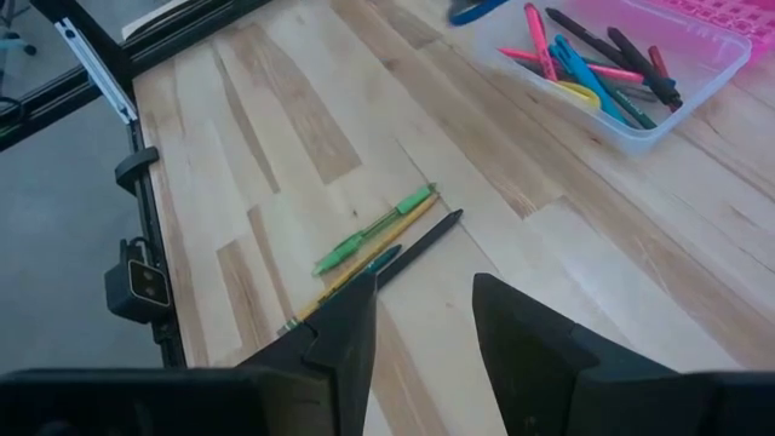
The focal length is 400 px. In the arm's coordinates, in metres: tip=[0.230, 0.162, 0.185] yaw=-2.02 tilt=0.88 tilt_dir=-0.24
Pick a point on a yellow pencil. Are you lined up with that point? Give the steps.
Yellow pencil: pixel (420, 210)
Going straight down, the gripper lands at: (470, 379)
Error right in the image ≈ -0.032 m
Error up in the image ≈ 0.148 m
Image right, in the arm's axes = (cos(yaw), sin(yaw)) = (cos(-2.02), sin(-2.02)) = (-0.434, -0.901)
Image up, in the arm's axes = (-sin(yaw), cos(yaw)) = (0.901, -0.434)
Move = error right * image right + error up * image up = -0.032 * (-0.434, -0.901) + 0.148 * (0.901, -0.434) = (0.147, -0.035) m
New position = tip + move = (0.230, 0.162) + (0.147, -0.035) = (0.377, 0.127) m
Distance to move = sqrt(0.147^2 + (-0.035)^2) = 0.151 m
Lined up (within 0.02 m)? 0.151 >= 0.02, so no
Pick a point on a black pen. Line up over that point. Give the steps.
Black pen: pixel (585, 35)
Going straight down, the gripper lands at: (470, 379)
Error right in the image ≈ 0.150 m
Error up in the image ≈ 0.332 m
Image right, in the arm's axes = (cos(yaw), sin(yaw)) = (cos(-2.02), sin(-2.02)) = (-0.434, -0.901)
Image up, in the arm's axes = (-sin(yaw), cos(yaw)) = (0.901, -0.434)
Move = error right * image right + error up * image up = 0.150 * (-0.434, -0.901) + 0.332 * (0.901, -0.434) = (0.234, -0.279) m
New position = tip + move = (0.230, 0.162) + (0.234, -0.279) = (0.464, -0.117) m
Distance to move = sqrt(0.234^2 + (-0.279)^2) = 0.364 m
Lined up before moving (within 0.02 m)? 0.364 >= 0.02, so no
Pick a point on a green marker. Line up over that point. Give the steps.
Green marker: pixel (348, 247)
Going straight down, the gripper lands at: (470, 379)
Error right in the image ≈ -0.100 m
Error up in the image ≈ 0.115 m
Image right, in the arm's axes = (cos(yaw), sin(yaw)) = (cos(-2.02), sin(-2.02)) = (-0.434, -0.901)
Image up, in the arm's axes = (-sin(yaw), cos(yaw)) = (0.901, -0.434)
Move = error right * image right + error up * image up = -0.100 * (-0.434, -0.901) + 0.115 * (0.901, -0.434) = (0.147, 0.040) m
New position = tip + move = (0.230, 0.162) + (0.147, 0.040) = (0.377, 0.202) m
Distance to move = sqrt(0.147^2 + 0.040^2) = 0.152 m
Lined up before moving (within 0.02 m)? 0.152 >= 0.02, so no
